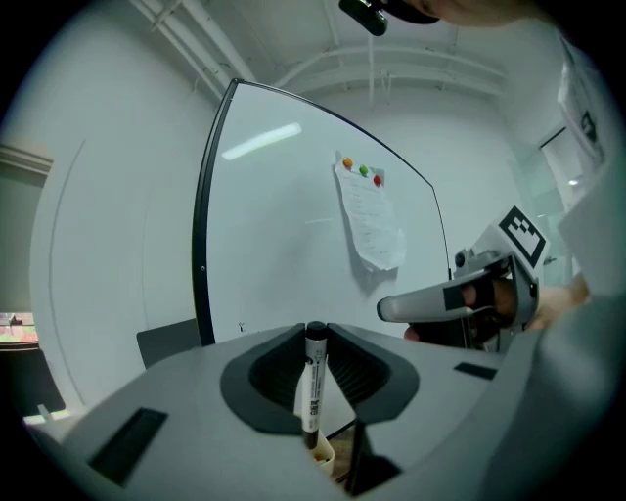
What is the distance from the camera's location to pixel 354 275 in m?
0.30

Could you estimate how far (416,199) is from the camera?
572mm

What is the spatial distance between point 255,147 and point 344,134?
0.962 ft

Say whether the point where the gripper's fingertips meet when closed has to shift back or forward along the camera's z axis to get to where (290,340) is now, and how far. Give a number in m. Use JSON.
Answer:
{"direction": "back", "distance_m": 0.027}

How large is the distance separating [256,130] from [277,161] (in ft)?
0.28

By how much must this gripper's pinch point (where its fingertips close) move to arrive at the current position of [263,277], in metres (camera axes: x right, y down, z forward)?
(-0.082, -0.014, 0.098)

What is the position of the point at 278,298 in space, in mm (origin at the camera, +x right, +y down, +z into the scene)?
(-54, 73, 214)

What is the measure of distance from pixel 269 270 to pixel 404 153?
170.9 cm

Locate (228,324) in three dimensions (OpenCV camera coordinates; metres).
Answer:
(-0.117, 0.101, 0.173)

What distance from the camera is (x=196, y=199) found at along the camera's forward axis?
17.0 centimetres

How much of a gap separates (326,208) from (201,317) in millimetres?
274

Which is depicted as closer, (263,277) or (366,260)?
(263,277)

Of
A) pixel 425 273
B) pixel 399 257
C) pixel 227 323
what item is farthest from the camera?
pixel 425 273

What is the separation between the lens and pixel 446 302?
0.09 m

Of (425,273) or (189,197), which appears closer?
(425,273)

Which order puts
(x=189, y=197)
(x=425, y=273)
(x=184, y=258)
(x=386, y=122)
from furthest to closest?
(x=386, y=122)
(x=189, y=197)
(x=184, y=258)
(x=425, y=273)

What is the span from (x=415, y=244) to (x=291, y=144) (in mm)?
514

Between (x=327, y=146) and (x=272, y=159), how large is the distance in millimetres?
162

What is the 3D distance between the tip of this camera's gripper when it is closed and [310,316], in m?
0.14

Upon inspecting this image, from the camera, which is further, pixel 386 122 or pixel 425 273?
pixel 386 122

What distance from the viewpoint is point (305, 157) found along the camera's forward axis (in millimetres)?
281

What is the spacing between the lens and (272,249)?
0.22 meters

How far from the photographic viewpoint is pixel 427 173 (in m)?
1.12

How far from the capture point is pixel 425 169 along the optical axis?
112.4cm

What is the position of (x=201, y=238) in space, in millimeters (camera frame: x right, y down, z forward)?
(-152, -17, 169)

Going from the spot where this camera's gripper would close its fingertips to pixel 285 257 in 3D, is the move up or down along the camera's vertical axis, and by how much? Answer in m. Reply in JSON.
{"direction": "up", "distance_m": 0.042}

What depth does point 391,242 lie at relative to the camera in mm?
363
